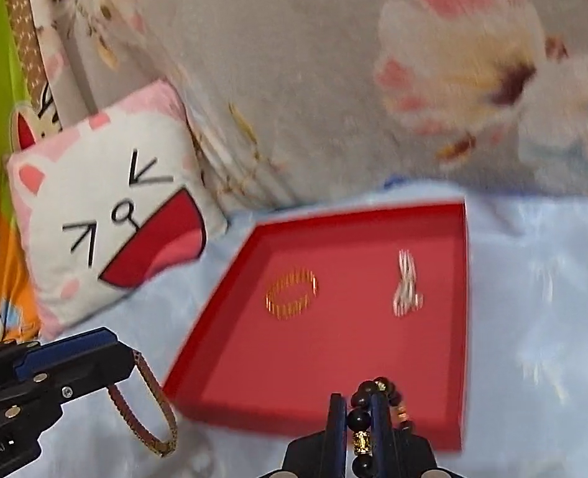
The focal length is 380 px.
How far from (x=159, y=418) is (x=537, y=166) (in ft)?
1.471

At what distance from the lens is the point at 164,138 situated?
604 mm

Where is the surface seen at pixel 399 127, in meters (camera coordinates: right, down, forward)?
(0.110, -0.126, 0.399)

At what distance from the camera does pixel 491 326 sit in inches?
11.12

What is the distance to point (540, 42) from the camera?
240mm

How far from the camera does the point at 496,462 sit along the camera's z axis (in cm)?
19.4

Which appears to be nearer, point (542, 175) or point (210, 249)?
point (542, 175)

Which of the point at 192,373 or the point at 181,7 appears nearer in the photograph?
the point at 192,373

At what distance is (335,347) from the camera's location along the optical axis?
0.329m

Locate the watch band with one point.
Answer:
(150, 413)

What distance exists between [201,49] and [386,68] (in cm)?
26.6

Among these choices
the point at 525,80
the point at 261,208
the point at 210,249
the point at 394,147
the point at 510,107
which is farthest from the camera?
the point at 261,208

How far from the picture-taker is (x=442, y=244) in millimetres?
384

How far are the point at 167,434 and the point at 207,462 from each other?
6.0 cm

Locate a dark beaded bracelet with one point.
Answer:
(365,454)

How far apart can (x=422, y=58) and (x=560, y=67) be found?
0.126 m

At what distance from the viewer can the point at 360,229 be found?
0.421 meters

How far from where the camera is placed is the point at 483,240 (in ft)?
1.186

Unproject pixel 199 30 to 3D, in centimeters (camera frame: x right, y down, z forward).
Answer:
(-13.5, -28.3, 45.4)
